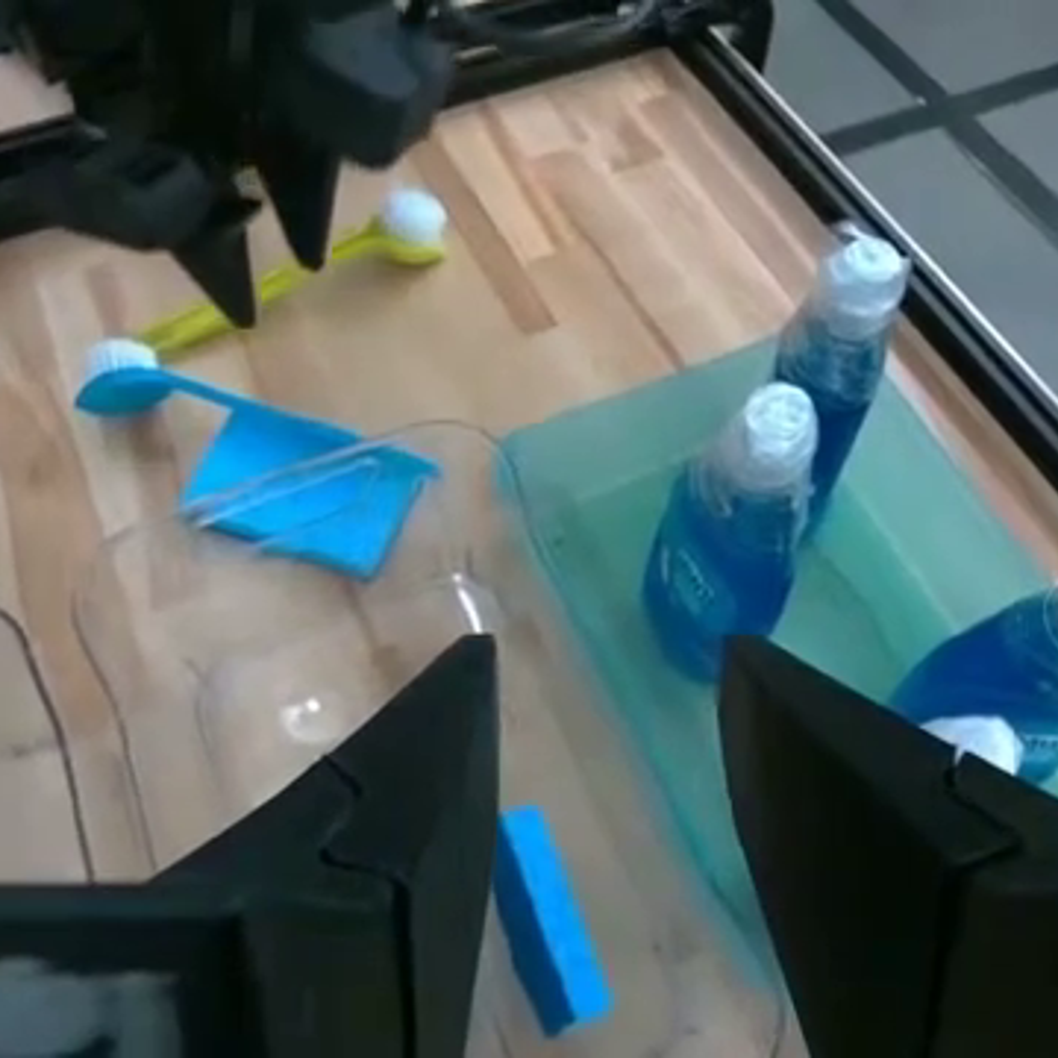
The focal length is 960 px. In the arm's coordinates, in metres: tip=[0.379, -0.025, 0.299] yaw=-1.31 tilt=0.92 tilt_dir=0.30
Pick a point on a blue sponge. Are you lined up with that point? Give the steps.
Blue sponge: at (553, 950)
Where the gripper would land if it went straight down: (606, 991)
Gap right in the image ≈ -0.016 m
Gap up in the image ≈ 0.000 m
Image right, in the arm's axes = (cos(yaw), sin(yaw)) = (cos(-1.31), sin(-1.31)) = (0.258, -0.966)
Image up, in the arm's axes = (-sin(yaw), cos(yaw)) = (0.966, 0.258)
Move = gap right * image right + gap up * image up = -0.016 * (0.258, -0.966) + 0.000 * (0.966, 0.258) = (-0.004, 0.015) m
Target = tip + move = (0.379, -0.025) + (-0.004, 0.015) = (0.375, -0.010) m
Length of the move = sqrt((-0.004)^2 + 0.015^2) = 0.016 m
Lined up (within 0.02 m)? 0.016 < 0.02, so yes
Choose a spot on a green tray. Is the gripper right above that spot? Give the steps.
Green tray: at (912, 568)
Where the gripper would land if it went straight down: (606, 991)
Gap right in the image ≈ 0.155 m
Gap up in the image ≈ 0.187 m
Image right, in the arm's axes = (cos(yaw), sin(yaw)) = (cos(-1.31), sin(-1.31)) = (0.258, -0.966)
Image up, in the arm's axes = (-sin(yaw), cos(yaw)) = (0.966, 0.258)
Move = gap right * image right + gap up * image up = 0.155 * (0.258, -0.966) + 0.187 * (0.966, 0.258) = (0.221, -0.101) m
Target = tip + move = (0.379, -0.025) + (0.221, -0.101) = (0.600, -0.126) m
Length of the move = sqrt(0.221^2 + (-0.101)^2) = 0.243 m
Lined up (within 0.02 m)? 0.243 >= 0.02, so no
